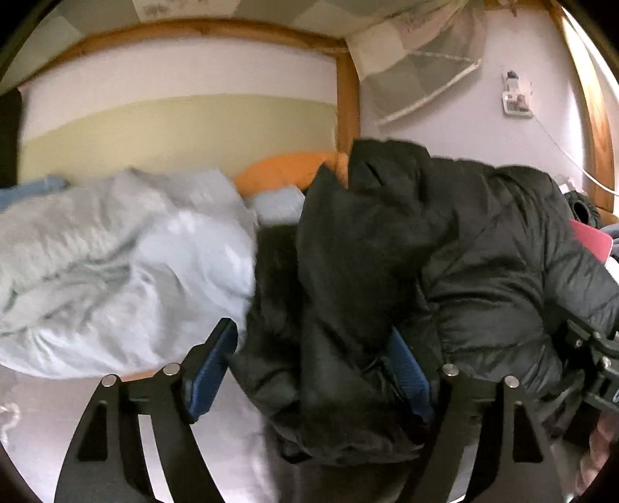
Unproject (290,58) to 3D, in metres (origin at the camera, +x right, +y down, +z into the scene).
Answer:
(-0.075, -0.870, 0.761)

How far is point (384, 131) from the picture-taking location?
2.756 feet

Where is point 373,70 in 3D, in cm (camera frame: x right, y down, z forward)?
(25.4, -73.0, 68.0)

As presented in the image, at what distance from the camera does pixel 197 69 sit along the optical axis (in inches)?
24.10

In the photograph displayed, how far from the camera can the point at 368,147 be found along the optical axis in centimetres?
43.3

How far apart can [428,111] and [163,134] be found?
0.939m

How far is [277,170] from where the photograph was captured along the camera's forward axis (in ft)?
2.419

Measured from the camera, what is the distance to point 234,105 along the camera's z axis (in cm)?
74.2

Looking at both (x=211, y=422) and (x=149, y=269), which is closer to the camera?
(x=211, y=422)

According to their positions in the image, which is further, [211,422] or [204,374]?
[211,422]

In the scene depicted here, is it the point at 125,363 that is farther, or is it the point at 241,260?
the point at 241,260

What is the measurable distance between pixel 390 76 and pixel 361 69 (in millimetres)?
165

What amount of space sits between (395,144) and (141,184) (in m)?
0.604

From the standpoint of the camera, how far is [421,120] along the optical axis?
2.225 ft

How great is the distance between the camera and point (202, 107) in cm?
68.7

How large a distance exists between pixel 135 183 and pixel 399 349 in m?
0.665

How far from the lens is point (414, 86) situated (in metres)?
0.571

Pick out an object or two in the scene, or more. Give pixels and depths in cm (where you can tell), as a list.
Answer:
- pale blue duvet (116, 271): 39.9 cm
- black puffer jacket (445, 248)
- orange pillow (286, 170): 73.8 cm
